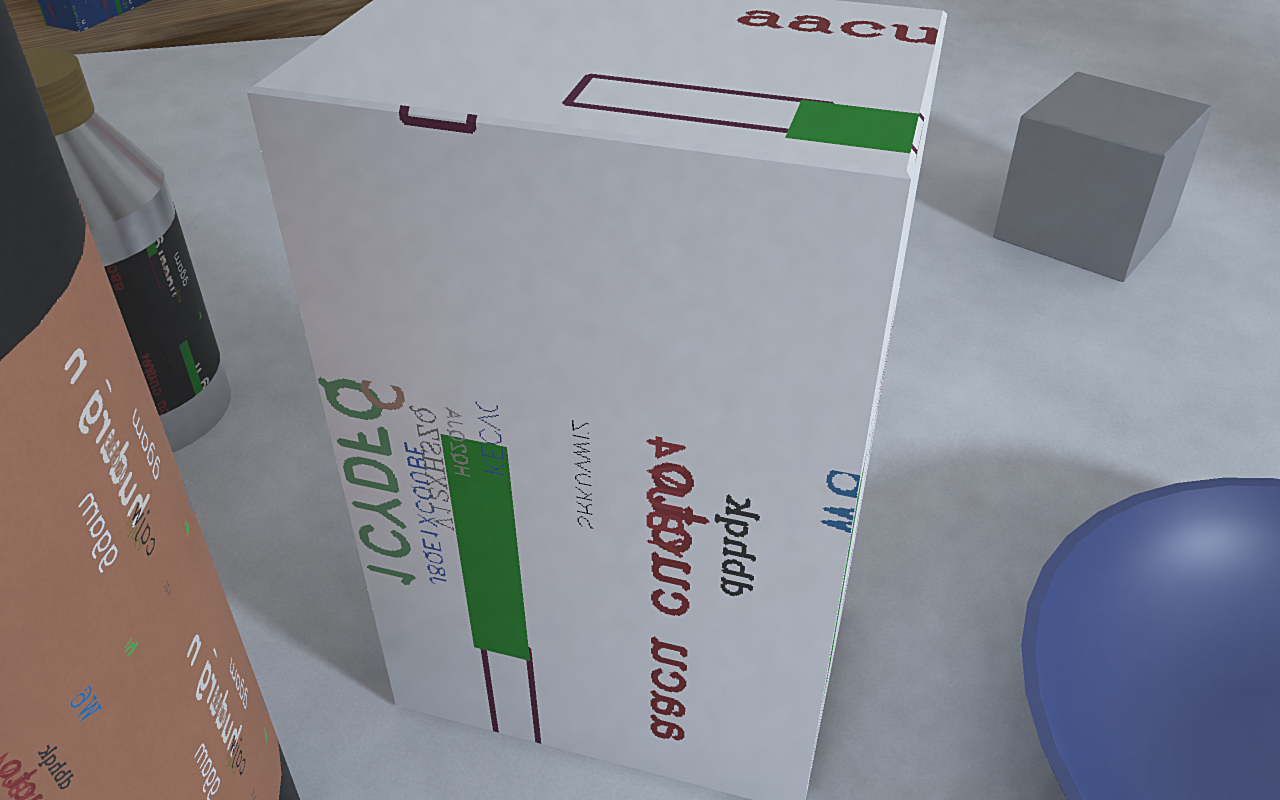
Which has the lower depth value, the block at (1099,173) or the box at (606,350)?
the box
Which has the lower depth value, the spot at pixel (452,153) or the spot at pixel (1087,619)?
the spot at pixel (452,153)
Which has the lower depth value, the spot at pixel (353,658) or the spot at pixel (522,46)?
the spot at pixel (522,46)
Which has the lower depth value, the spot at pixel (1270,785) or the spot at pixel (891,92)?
the spot at pixel (891,92)
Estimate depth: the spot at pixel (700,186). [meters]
0.153 meters
